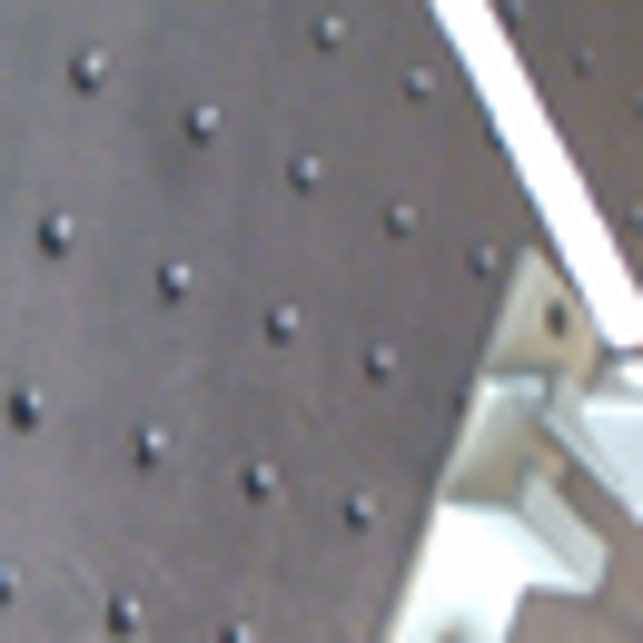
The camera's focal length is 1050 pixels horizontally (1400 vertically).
**Question:** What's the depth of the clip near <509, 509> in this frame?
**Answer:** 212 mm or so.

**Question:** Find the depth of point <361, 272>.
**Answer:** 227 mm, roughly.

**Question:** Report the depth value at point <54, 370>.
**Answer:** It's about 191 mm away.

**Question:** How far does the camera sit from point <479, 212>?
**Answer:** The depth is 245 mm.

**Question:** Taking 100 mm as the threshold, is point <420, 183> beyond it from the camera? Yes or no?
**Answer:** yes

**Question:** Range to point <252, 489>?
**Answer:** About 214 mm from the camera.

